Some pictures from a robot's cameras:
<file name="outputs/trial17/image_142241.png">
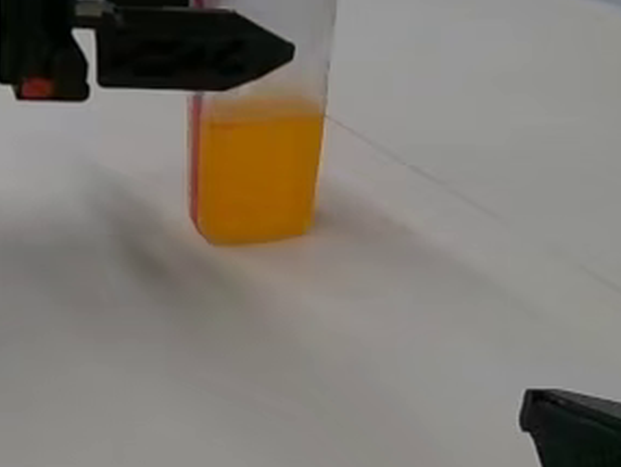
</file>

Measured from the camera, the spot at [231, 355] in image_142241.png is 31.9 centimeters away.
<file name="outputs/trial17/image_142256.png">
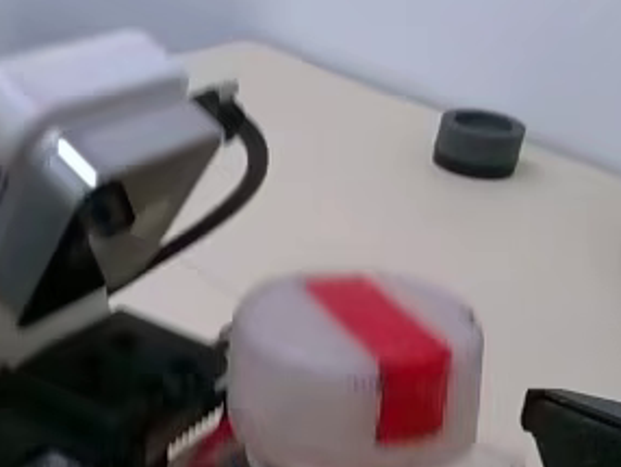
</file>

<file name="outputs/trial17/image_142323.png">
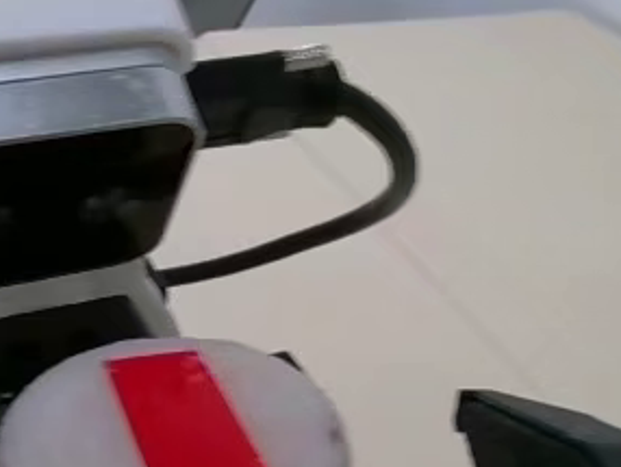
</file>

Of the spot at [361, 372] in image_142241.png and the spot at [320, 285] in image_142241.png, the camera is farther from the spot at [320, 285] in image_142241.png.
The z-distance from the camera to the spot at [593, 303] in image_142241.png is 37.3 centimeters.
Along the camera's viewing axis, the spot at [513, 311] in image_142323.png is 45.1 centimeters out.
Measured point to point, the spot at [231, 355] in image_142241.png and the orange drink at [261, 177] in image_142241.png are 9.7 centimeters apart.
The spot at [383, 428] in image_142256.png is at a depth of 12.5 centimeters.
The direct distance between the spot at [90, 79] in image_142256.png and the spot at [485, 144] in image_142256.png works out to 56.6 centimeters.
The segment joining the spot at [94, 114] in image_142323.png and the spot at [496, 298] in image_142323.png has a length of 36.8 centimeters.
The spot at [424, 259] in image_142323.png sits 48.1 centimeters from the camera.
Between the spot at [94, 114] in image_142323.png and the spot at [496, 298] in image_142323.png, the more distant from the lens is the spot at [496, 298] in image_142323.png.
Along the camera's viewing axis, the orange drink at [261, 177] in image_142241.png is 38.6 centimeters out.
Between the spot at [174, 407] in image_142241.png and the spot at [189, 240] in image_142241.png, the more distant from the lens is the spot at [189, 240] in image_142241.png.
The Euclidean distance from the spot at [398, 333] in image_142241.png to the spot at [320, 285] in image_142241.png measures 4.4 centimeters.
